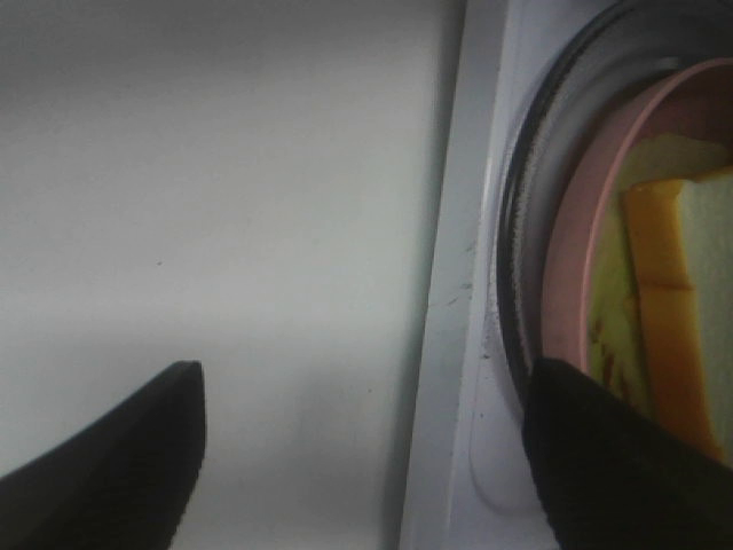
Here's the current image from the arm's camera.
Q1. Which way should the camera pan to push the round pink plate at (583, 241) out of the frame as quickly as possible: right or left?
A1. left

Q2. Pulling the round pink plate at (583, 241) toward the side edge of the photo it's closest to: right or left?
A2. right

